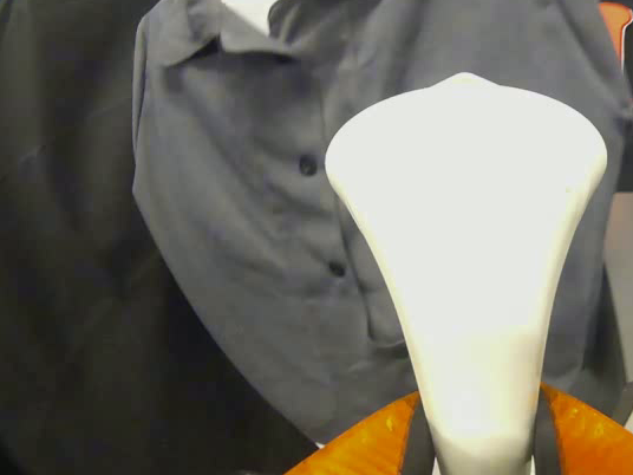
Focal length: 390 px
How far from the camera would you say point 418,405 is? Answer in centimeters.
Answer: Estimated at 13 cm.
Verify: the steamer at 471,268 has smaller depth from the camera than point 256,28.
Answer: yes
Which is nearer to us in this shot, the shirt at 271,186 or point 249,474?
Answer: Should be point 249,474.
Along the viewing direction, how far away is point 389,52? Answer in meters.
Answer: Approximately 0.25 m.
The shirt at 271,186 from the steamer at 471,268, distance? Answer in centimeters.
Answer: It's about 25 cm.
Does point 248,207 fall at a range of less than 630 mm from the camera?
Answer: yes
